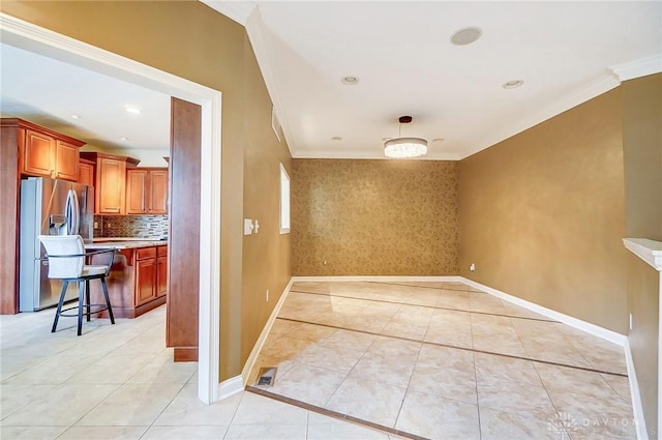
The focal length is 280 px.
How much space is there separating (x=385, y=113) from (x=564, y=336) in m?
3.34

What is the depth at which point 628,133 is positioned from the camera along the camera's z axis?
269 cm

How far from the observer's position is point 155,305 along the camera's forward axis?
12.9ft

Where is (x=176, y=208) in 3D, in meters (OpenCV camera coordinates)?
(-1.29, -0.10, 2.32)

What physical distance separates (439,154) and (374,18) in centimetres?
429

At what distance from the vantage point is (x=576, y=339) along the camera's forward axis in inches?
115

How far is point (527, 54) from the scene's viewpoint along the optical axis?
2.47m

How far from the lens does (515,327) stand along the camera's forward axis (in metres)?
3.25

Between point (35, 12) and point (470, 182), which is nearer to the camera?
point (35, 12)

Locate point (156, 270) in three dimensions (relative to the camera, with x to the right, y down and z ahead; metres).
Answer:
(-2.39, 0.70, 3.82)

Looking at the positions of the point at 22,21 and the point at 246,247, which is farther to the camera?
the point at 246,247

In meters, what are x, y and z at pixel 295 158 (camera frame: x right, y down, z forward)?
(-0.76, -1.30, 5.92)

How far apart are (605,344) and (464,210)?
10.4ft

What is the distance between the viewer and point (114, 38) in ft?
4.64

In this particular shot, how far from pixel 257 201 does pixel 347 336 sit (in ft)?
5.66

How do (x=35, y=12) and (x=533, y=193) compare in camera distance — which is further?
(x=533, y=193)

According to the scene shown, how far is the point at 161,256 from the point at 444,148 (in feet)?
17.2

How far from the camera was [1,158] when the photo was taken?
3.58 m

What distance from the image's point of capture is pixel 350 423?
1.66 m

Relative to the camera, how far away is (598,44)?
2332 millimetres

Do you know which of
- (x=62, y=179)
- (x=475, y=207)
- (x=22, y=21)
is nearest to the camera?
(x=22, y=21)

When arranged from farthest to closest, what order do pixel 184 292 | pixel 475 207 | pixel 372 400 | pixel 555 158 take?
pixel 475 207 → pixel 555 158 → pixel 184 292 → pixel 372 400

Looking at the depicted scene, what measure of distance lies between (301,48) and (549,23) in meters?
1.92
